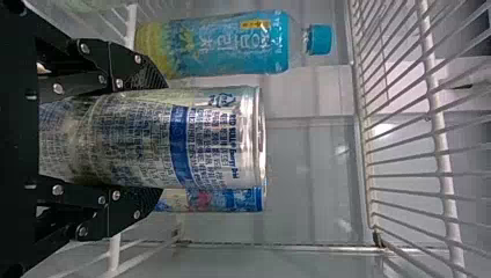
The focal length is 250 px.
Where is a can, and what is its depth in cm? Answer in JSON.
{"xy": [166, 138], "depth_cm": 11.2}
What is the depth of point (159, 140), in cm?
11.3
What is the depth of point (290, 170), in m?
0.40
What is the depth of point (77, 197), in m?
0.10
